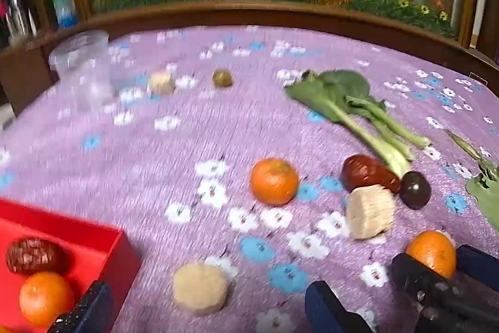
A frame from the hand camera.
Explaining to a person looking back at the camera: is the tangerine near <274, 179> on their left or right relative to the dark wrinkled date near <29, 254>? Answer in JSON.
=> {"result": "left"}
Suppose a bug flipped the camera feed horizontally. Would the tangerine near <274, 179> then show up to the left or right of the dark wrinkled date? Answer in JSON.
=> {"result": "left"}
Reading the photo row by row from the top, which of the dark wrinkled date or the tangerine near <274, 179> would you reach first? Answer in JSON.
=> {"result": "the tangerine"}
